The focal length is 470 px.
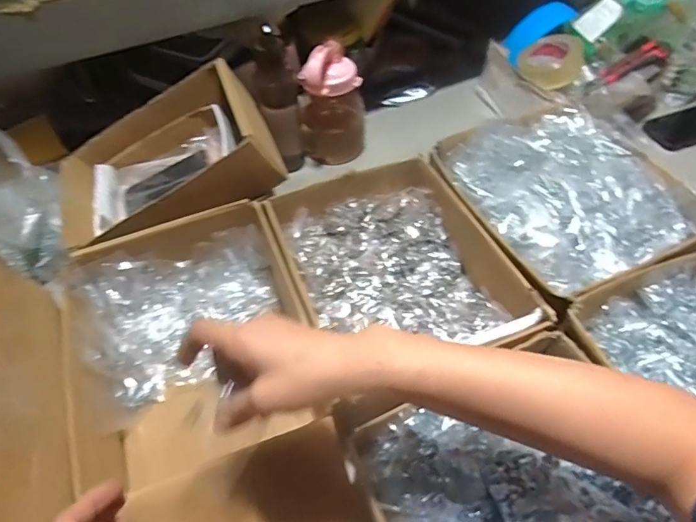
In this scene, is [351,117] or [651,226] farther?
[351,117]

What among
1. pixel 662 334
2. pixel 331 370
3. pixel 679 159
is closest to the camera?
pixel 331 370

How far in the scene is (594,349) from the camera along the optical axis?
0.494 meters

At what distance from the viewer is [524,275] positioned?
1.825 ft

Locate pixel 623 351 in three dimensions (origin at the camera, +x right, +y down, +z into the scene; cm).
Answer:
(31.2, 10.3, 53.3)

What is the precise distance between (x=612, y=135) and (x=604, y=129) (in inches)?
0.55

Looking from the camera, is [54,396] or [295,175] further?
[295,175]

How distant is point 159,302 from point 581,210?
22.92 inches

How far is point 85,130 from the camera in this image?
0.789 m

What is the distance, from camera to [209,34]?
0.782 m

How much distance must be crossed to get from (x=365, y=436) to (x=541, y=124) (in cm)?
51.4

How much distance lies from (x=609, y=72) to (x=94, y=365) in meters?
0.965

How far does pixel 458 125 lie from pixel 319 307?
0.576m

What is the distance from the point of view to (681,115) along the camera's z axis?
0.983m

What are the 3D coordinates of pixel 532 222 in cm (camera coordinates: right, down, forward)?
(24.6, -5.2, 62.9)

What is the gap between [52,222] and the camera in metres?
0.679

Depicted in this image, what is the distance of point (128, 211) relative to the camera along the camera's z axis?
2.478ft

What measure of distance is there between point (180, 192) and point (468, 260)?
0.396 m

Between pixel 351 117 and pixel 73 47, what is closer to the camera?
pixel 73 47

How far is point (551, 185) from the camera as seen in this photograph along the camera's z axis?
65.1 centimetres

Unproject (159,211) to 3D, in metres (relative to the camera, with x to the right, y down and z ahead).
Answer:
(-0.248, -0.065, 0.624)

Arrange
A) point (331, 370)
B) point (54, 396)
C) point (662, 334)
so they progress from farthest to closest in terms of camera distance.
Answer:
1. point (662, 334)
2. point (54, 396)
3. point (331, 370)

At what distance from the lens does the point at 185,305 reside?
63.8 cm
